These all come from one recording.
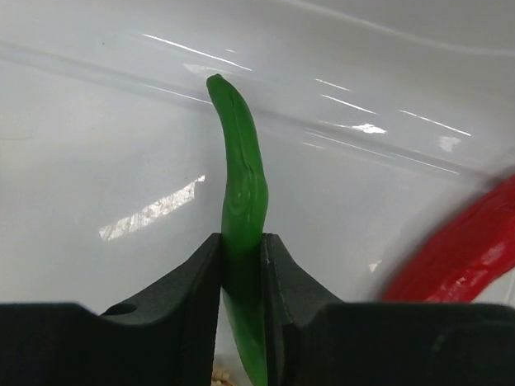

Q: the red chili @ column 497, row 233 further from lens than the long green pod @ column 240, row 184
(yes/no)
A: yes
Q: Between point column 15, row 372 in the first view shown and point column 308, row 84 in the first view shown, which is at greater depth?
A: point column 308, row 84 in the first view shown
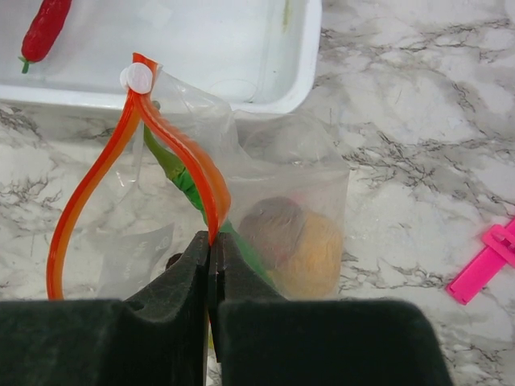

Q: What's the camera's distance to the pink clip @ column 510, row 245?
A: 39.7 centimeters
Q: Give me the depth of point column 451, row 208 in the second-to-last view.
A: 17.0 centimeters
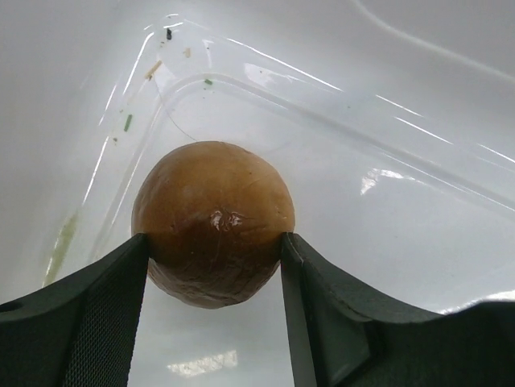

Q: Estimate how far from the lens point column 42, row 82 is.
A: 18.6 centimeters
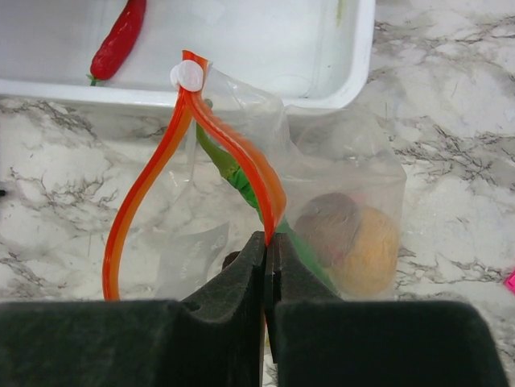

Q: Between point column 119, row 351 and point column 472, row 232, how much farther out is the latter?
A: 34.5 centimeters
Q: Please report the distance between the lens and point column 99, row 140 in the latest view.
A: 49.3 centimeters
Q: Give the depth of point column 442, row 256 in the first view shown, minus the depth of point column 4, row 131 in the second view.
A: -30.2 centimeters
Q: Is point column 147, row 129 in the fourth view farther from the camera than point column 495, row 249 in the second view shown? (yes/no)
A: yes
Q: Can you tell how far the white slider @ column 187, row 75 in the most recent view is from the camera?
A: 17.0 centimeters
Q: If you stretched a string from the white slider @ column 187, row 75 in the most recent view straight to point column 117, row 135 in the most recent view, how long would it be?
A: 35.4 centimeters
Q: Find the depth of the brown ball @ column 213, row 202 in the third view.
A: 13.0 centimeters
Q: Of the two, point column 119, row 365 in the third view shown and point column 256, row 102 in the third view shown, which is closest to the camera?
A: point column 119, row 365 in the third view shown
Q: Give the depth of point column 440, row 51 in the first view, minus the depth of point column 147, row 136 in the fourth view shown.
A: -31.7 centimeters
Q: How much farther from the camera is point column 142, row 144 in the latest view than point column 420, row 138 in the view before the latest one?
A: 29.9 centimeters
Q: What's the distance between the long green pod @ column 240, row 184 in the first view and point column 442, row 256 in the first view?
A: 9.8 centimeters
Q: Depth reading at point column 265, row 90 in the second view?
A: 44.1 centimeters
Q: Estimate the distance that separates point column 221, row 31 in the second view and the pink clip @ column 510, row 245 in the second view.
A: 42.1 centimeters
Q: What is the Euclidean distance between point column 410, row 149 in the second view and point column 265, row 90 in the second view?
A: 18.9 centimeters
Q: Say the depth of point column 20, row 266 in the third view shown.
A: 18.9 centimeters
